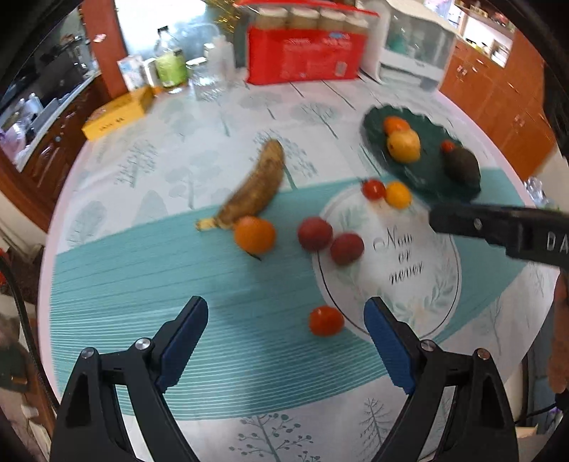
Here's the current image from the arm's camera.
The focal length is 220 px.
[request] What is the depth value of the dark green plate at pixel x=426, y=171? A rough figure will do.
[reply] Roughly 281 millimetres.
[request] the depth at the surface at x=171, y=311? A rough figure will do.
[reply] Roughly 193 millimetres.
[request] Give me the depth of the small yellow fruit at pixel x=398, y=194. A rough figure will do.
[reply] Roughly 234 millimetres.
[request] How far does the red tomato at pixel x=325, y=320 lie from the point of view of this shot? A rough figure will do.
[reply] Roughly 174 millimetres.
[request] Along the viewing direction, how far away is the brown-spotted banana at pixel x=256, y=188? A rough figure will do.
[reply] Roughly 222 millimetres.
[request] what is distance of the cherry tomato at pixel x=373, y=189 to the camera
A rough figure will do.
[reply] Roughly 242 millimetres.
